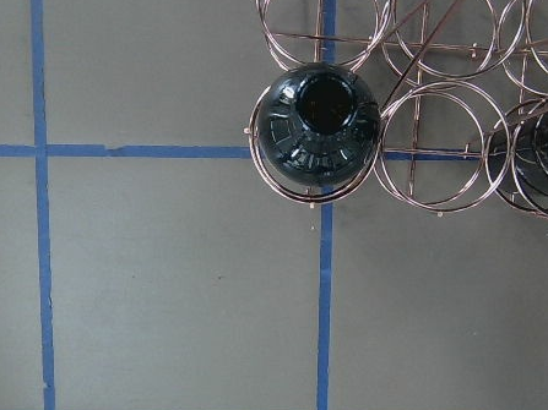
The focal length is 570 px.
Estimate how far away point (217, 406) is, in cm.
51.1
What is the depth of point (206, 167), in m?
0.48
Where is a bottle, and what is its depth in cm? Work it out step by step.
Location: (307, 152)
Opposite edges: (258, 124), (379, 124)
Size in the image = 379 - 258 = 121 px
True size ≈ 7.0 cm
Depth = focal length * true size / size in the image = 570 * 7.0 / 121 = 33.0 cm
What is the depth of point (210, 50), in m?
0.47
